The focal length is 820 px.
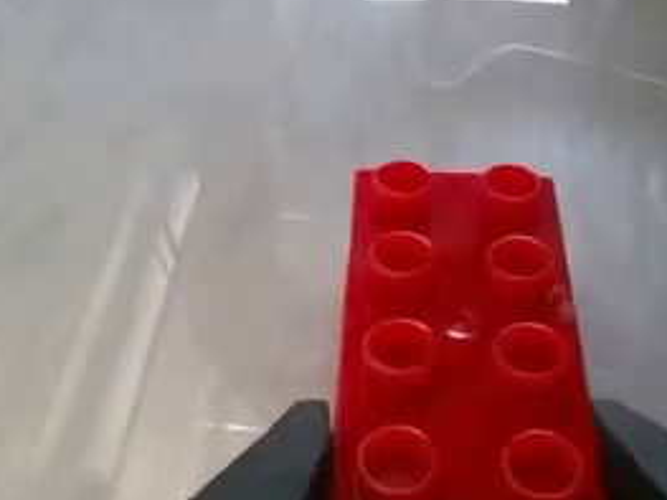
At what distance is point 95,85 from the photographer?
0.180 meters

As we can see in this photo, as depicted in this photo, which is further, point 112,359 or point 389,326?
point 112,359

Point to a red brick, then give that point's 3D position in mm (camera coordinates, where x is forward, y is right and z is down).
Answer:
[462,376], at (98, 16, 15)

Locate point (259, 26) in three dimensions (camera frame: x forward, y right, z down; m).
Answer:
(0.197, -0.017, -0.052)

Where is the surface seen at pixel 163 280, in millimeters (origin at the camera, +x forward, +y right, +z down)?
(139, -28, 5)

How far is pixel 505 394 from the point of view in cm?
9.6

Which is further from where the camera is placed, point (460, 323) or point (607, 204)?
point (607, 204)

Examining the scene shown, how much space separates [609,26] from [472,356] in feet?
0.419

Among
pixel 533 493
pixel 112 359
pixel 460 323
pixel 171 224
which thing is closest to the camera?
pixel 533 493

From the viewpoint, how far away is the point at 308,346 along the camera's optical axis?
129 millimetres

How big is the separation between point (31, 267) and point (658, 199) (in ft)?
0.375

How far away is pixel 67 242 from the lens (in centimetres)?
14.6

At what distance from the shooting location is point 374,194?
12.2 centimetres

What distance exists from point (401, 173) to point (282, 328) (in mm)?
31

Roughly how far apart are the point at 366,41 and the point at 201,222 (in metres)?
0.069

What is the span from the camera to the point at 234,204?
153 millimetres

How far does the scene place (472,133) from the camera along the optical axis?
6.64 inches

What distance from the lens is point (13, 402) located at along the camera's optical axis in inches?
4.77
